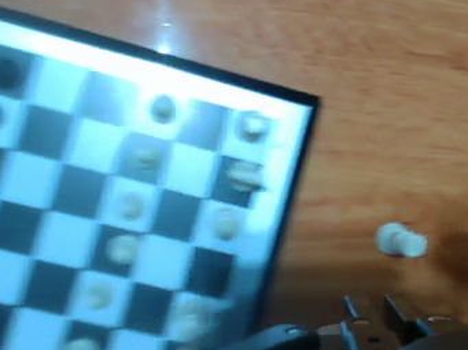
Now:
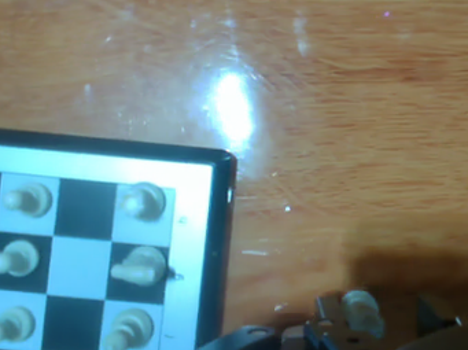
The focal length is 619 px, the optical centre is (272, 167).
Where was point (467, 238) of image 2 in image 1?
out of view
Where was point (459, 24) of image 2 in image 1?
out of view
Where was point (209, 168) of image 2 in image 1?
[306, 109]
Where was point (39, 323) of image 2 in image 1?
[148, 209]
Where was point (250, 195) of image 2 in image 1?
[323, 136]
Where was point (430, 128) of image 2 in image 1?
[467, 109]
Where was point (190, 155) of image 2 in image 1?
[293, 97]
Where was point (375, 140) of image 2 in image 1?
[426, 111]
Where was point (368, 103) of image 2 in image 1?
[426, 81]
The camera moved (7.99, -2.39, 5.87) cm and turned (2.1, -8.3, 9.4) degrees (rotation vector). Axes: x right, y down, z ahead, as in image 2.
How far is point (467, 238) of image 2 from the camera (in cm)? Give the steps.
Match in image 1: out of view, so can't triangulate
Depth by eye ≈ 25.2 cm
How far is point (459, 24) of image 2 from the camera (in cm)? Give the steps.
Match in image 1: out of view, so can't triangulate
Depth by eye ≈ 25.5 cm
